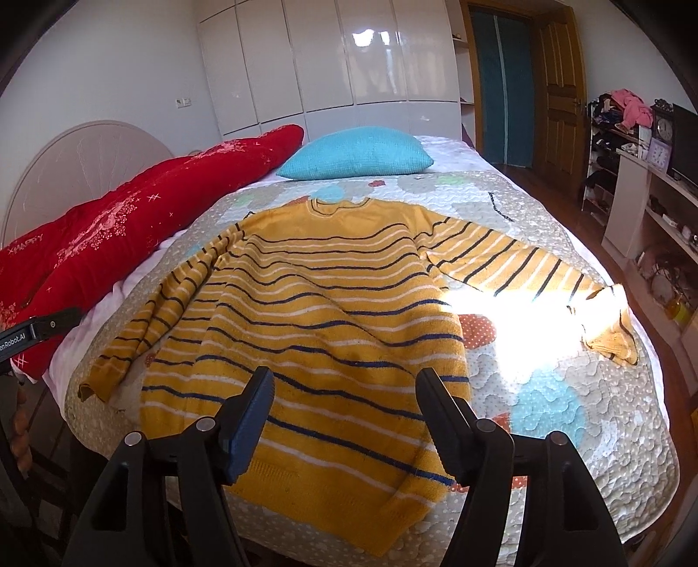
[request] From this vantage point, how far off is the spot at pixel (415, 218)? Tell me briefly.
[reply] 431 millimeters from the camera.
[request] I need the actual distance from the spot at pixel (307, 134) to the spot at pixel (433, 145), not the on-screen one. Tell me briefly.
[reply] It comes to 1372 millimeters.
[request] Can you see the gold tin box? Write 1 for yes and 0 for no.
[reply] 0
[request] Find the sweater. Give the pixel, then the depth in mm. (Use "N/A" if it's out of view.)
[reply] (314, 313), 283 millimeters
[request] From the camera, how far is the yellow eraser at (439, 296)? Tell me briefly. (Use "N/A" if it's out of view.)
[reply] N/A
